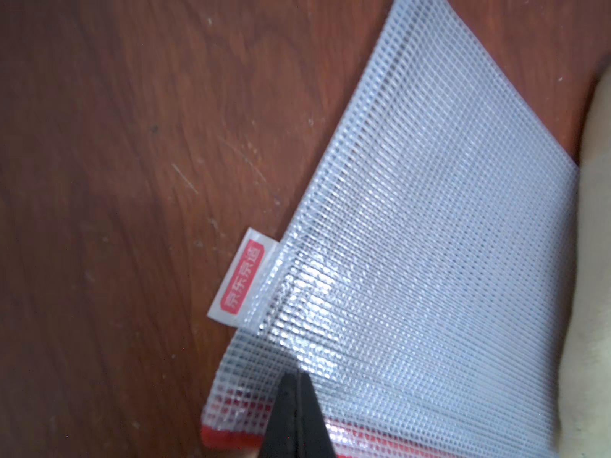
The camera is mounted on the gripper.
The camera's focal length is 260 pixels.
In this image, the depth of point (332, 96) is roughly 9.5cm.
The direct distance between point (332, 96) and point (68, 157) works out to 8.4cm.
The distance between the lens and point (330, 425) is 10.1cm.
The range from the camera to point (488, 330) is 12.5cm.
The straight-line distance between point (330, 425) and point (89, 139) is 12.4cm.
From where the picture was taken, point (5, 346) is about 6.7cm away.
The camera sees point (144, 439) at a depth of 8.1cm.
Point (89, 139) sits 7.1cm from the camera.
